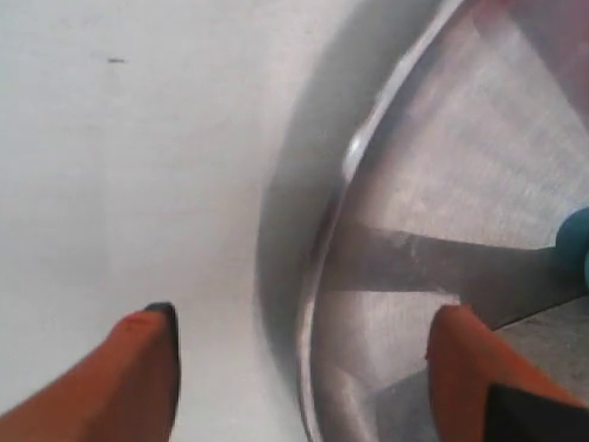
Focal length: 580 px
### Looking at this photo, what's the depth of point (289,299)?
17.3 centimeters

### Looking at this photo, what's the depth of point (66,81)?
12.8 centimeters

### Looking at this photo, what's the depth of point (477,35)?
15.0 centimeters

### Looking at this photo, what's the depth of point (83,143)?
13.5 centimeters

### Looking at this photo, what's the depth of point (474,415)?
9.6 centimeters

